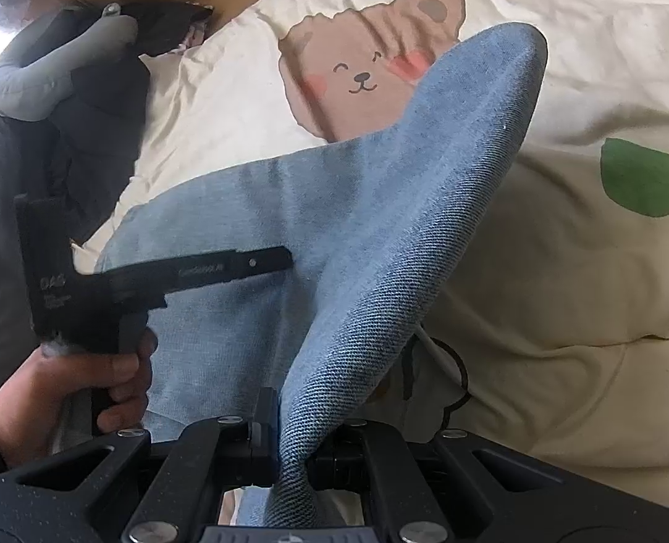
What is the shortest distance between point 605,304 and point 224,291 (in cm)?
28.1

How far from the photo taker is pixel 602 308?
0.718 feet

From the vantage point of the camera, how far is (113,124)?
0.53 metres

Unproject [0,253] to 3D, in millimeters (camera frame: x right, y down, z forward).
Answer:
(-526, -35, 591)

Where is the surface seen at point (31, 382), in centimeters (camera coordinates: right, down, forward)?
(-17.8, 6.5, 22.3)

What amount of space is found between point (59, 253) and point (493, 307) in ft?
0.82

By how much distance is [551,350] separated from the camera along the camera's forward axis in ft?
0.75

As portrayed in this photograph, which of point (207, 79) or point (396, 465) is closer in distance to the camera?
point (396, 465)

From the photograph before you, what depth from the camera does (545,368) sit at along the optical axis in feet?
0.75

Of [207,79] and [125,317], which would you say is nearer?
[125,317]

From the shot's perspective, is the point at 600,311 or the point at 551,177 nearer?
the point at 600,311

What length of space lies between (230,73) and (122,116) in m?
0.17

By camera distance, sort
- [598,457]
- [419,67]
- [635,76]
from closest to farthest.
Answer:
[598,457] → [635,76] → [419,67]

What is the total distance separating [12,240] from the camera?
598 millimetres

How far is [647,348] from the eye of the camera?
19.9cm

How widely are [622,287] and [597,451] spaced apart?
8.7 centimetres

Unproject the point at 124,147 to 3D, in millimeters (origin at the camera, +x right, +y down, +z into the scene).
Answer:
(-269, -165, 540)

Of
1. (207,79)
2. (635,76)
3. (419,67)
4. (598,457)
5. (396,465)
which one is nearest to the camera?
(396,465)

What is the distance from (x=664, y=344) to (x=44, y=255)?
33.8 cm

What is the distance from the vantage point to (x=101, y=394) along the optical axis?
24.5 centimetres

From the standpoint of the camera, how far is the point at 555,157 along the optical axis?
258 mm

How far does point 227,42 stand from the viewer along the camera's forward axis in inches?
20.33

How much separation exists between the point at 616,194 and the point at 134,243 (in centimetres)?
41.6
